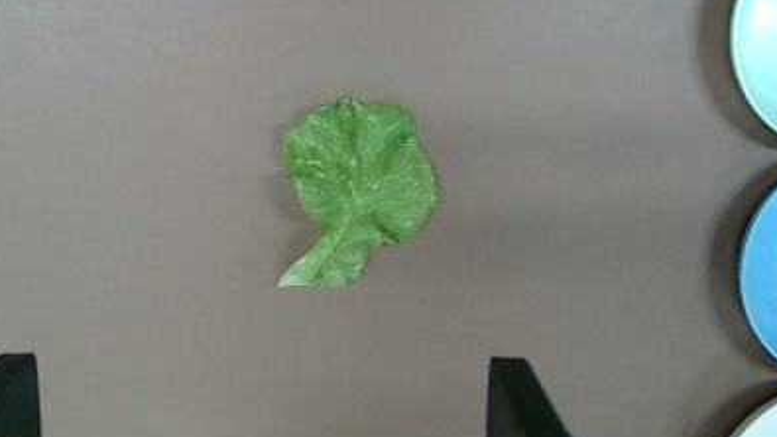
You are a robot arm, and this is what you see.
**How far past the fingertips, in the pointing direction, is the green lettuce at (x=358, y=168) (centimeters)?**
44.3 centimeters ahead.

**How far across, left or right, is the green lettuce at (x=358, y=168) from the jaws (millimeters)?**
47 millimeters to the right or so.

